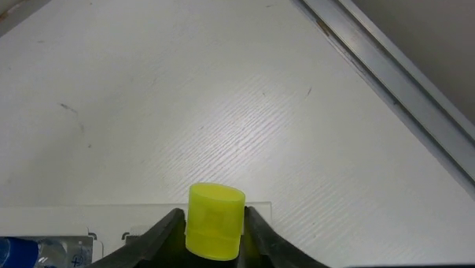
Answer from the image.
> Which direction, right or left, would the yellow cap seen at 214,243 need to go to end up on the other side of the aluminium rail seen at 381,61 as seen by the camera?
Right
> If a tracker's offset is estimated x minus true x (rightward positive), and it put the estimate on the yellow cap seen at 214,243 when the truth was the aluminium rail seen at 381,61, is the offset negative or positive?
Negative
